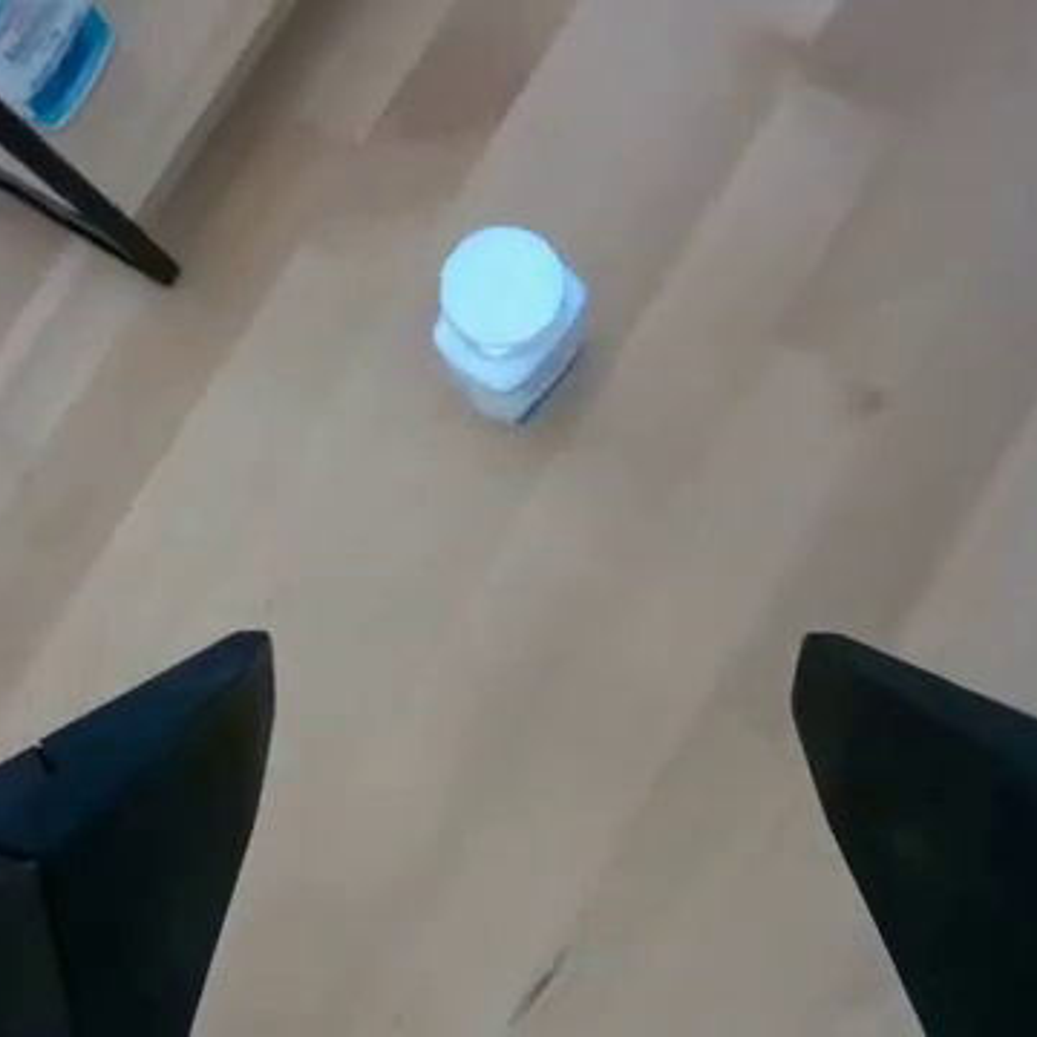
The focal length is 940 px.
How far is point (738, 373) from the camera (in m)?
0.36
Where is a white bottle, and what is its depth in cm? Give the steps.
Location: (511, 289)
Edge pixels: (455, 380), (556, 254)
Size in the image = sqrt((556 - 455)^2 + (380 - 254)^2) = 161 px
Physical size: about 5.2 cm
Depth = focal length * physical size / size in the image = 940 * 5.2 / 161 = 30.4 cm
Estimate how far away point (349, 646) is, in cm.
36.7
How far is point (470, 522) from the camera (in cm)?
36.7
